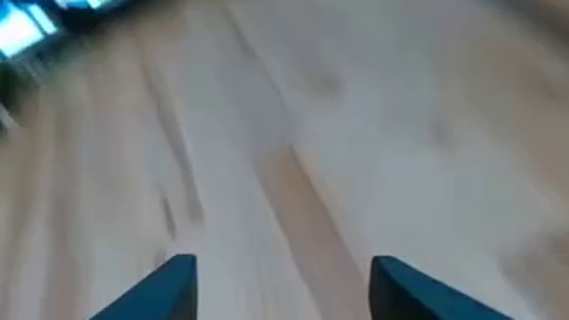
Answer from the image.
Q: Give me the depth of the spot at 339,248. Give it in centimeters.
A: About 31.8 centimeters.
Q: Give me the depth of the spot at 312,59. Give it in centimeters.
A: About 46.6 centimeters.
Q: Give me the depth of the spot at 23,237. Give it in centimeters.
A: About 44.3 centimeters.
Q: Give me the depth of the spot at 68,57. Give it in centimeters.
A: About 67.4 centimeters.
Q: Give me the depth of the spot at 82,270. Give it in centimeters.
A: About 38.6 centimeters.
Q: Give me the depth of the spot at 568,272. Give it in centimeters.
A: About 26.2 centimeters.
